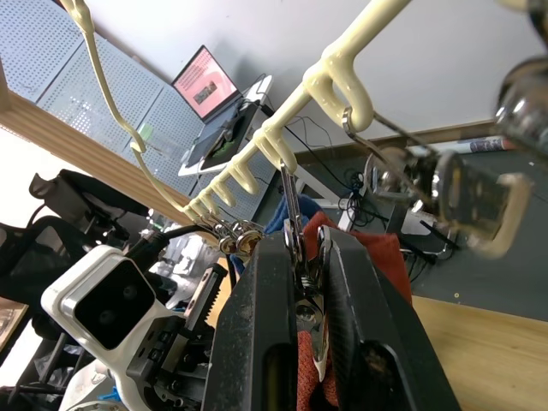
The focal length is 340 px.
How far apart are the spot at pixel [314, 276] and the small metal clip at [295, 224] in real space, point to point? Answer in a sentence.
A straight line from the spot at pixel [314, 276] to the small metal clip at [295, 224] would be 0.016 meters long.
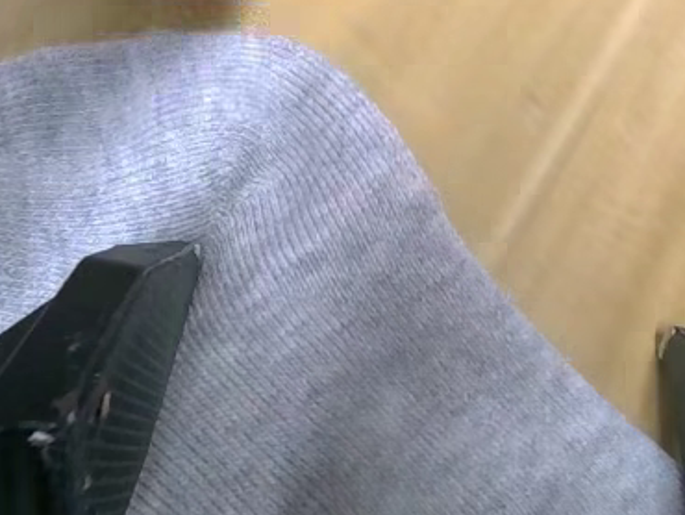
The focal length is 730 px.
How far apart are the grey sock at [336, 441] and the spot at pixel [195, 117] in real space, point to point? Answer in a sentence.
A straight line from the grey sock at [336, 441] to the spot at pixel [195, 117] would be 0.049 meters long.
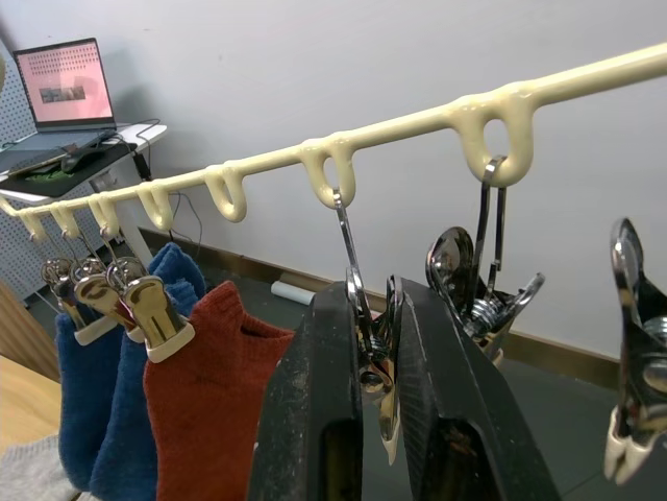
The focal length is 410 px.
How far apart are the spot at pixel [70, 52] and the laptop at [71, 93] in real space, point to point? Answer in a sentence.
A straight line from the spot at pixel [70, 52] to the laptop at [71, 93] would be 0.104 meters long.
